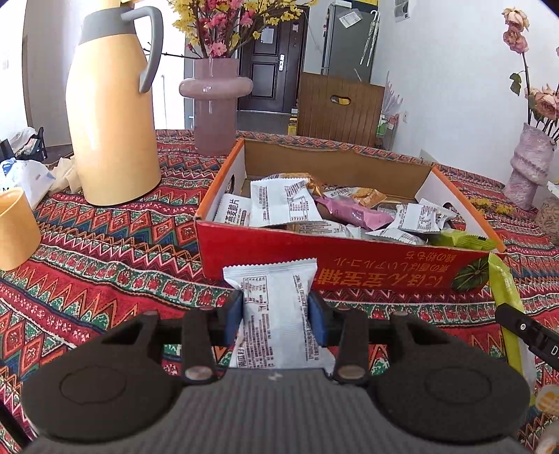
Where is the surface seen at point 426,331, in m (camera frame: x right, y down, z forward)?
(0.054, 0.036, 0.078)

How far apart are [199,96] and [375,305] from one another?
1.454ft

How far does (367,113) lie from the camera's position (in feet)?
3.455

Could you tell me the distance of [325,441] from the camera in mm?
37

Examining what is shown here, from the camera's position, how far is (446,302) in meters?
0.235

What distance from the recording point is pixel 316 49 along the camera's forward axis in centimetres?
349.9

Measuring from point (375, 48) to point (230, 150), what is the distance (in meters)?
2.829

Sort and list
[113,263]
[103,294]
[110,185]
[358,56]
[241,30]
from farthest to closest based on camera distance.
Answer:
1. [358,56]
2. [241,30]
3. [110,185]
4. [113,263]
5. [103,294]

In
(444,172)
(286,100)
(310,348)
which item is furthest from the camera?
(286,100)

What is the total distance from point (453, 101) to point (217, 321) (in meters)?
1.523

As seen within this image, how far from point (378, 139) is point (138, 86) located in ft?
6.207

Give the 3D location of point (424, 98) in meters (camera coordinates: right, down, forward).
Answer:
(0.964, -0.876, 1.332)

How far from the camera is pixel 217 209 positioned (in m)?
0.245

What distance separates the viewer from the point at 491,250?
0.208 m

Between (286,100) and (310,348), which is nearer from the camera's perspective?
(310,348)

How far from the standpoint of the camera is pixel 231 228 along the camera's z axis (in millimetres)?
199

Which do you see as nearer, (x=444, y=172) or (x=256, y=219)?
(x=256, y=219)

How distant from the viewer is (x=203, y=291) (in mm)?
230

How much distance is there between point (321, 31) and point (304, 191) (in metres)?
4.418

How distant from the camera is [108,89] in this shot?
243 millimetres

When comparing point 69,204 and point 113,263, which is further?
point 69,204

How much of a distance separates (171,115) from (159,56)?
8.671 feet

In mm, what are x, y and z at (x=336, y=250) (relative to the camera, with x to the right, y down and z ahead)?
(48, 14, 205)
